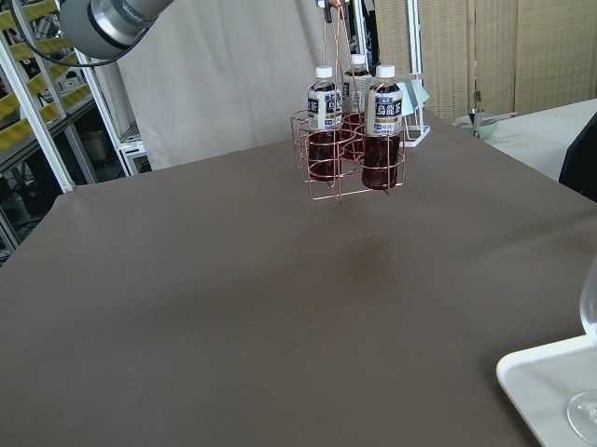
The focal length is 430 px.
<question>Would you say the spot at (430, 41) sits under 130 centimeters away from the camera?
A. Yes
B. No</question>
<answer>B</answer>
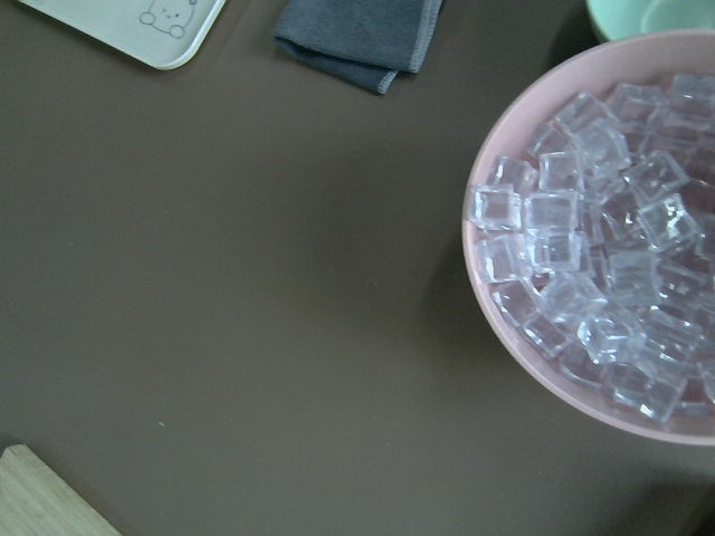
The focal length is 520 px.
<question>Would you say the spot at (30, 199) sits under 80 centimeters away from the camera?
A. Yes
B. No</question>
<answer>A</answer>
